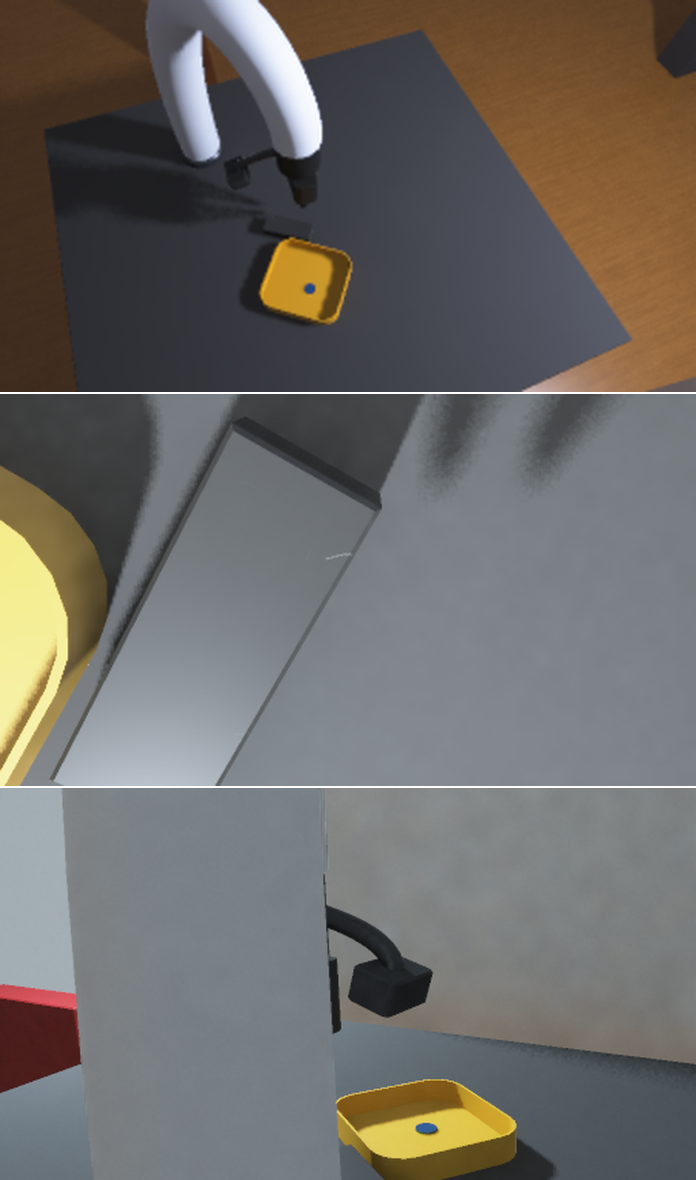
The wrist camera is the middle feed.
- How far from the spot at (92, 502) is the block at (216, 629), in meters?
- Approx. 0.044 m.
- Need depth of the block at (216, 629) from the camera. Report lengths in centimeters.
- Approx. 16.1 cm.
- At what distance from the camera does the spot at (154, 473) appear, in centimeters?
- Approx. 17.3 cm.
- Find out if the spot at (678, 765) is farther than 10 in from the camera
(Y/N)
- N.
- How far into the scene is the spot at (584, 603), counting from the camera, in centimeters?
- Approx. 18.0 cm.
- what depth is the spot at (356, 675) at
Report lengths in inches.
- Approx. 7.3 in.
